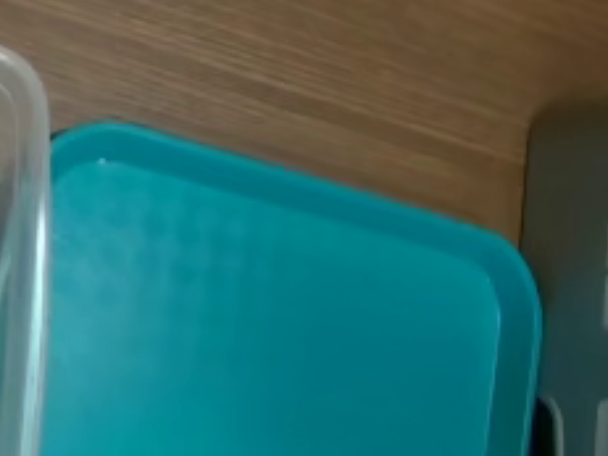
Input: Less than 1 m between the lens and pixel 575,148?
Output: Yep.
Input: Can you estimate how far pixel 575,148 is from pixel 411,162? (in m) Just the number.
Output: 0.093
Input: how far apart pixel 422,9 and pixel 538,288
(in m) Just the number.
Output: 0.167
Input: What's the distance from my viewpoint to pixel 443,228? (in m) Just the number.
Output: 0.472
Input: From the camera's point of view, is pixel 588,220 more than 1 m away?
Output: Nope.
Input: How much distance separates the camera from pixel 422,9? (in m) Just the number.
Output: 0.499
